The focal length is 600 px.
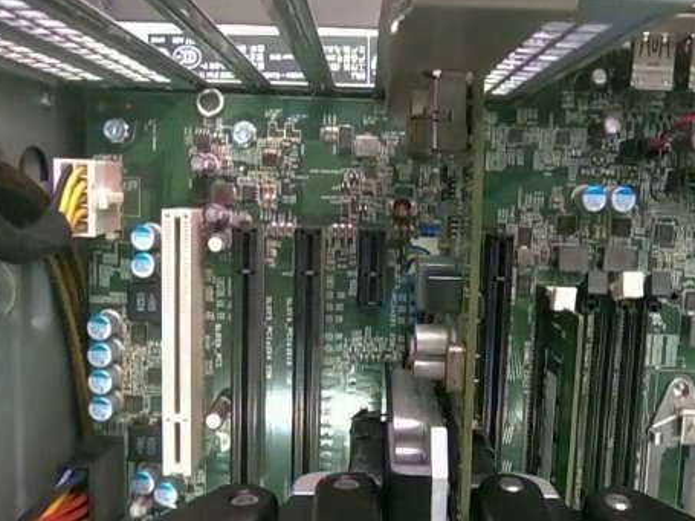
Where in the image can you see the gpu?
(437, 330)

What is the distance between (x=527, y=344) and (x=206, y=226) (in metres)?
0.11

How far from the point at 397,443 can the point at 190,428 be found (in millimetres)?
101

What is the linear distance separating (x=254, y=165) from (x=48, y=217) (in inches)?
2.52

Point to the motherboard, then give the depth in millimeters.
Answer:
(335, 181), 198 millimeters

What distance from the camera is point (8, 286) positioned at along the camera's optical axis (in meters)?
0.16

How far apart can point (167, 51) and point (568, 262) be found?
0.14 metres

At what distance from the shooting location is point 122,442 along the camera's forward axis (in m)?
0.21

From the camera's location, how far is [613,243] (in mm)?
197

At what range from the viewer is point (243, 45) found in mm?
137

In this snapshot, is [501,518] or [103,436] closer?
[501,518]

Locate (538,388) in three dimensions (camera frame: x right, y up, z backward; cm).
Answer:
(6.4, -4.3, -20.0)

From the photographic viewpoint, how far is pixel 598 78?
179 millimetres

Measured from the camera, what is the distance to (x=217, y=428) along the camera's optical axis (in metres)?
0.20

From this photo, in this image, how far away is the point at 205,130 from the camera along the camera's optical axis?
198 millimetres

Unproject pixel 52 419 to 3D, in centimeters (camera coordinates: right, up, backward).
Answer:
(-9.4, -5.1, -19.7)

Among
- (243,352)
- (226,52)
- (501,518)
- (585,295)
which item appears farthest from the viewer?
(243,352)

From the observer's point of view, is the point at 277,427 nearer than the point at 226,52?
No

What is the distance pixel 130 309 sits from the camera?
20.1 centimetres
